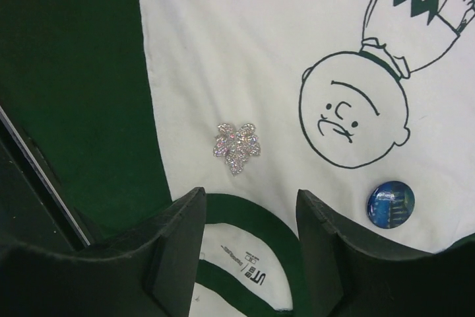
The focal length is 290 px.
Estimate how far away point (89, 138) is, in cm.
23.1
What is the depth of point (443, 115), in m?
0.237
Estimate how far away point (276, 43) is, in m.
0.223
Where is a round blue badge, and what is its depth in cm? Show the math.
Location: (392, 205)
Edge pixels: (391, 181), (391, 228)
Apparent size = 228 - 181 = 47 px
Actual size ≈ 4.2 cm
Depth = focal length * actual size / apparent size = 290 * 4.2 / 47 = 25.9 cm
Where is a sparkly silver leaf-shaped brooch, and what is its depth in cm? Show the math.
Location: (237, 147)
Edge pixels: (214, 148), (260, 150)
Apparent size = sqrt((260 - 214)^2 + (150 - 148)^2) = 46 px
Actual size ≈ 3.8 cm
Depth = focal length * actual size / apparent size = 290 * 3.8 / 46 = 24.0 cm
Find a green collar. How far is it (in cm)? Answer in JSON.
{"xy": [242, 207], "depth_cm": 24.4}
